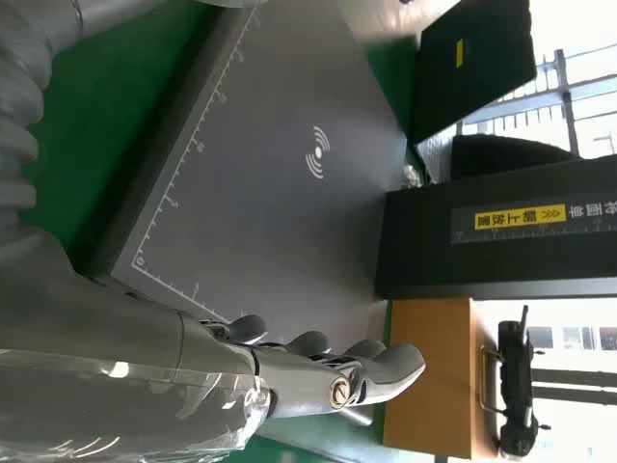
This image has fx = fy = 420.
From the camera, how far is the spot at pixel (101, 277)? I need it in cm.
22.1 centimeters
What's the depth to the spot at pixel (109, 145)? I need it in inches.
10.4 inches
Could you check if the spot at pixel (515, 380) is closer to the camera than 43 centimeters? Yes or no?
no
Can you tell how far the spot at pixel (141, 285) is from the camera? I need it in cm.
23.7 centimeters
